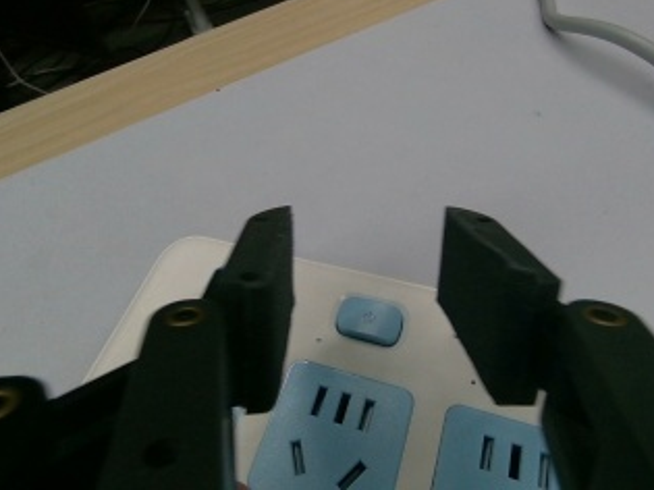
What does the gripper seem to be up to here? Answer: It seems to be reaching toward the power strip, perhaps to press its button.
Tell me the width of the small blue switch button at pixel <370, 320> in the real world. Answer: 0.013 m
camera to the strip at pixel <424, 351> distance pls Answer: 0.121 m
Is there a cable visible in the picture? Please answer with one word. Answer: Yes
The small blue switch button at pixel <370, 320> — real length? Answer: 0.019 m
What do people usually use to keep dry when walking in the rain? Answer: An umbrella or raincoat
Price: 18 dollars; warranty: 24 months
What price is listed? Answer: 18 dollars
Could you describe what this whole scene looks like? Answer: Two dark gripper fingers reach over a white power strip with blue socket panels and a blue button. It rests on a pale, plain surface with a light wood-coloured edge, beyond which it is dark. Part of a pale cable shows in the top right corner.
